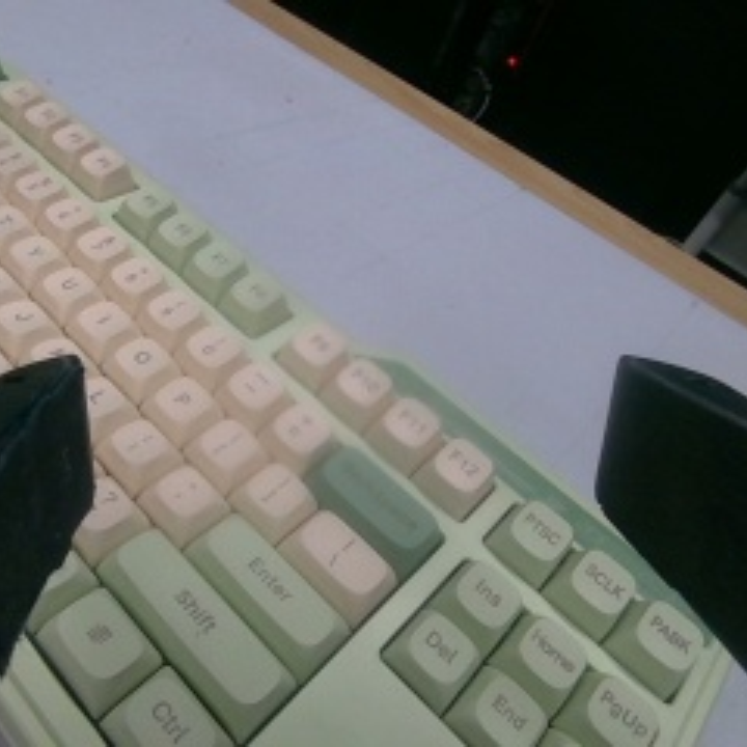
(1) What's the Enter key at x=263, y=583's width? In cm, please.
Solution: 1.6 cm
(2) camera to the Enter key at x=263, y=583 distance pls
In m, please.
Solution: 0.159 m
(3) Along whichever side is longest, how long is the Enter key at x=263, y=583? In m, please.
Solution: 0.039 m
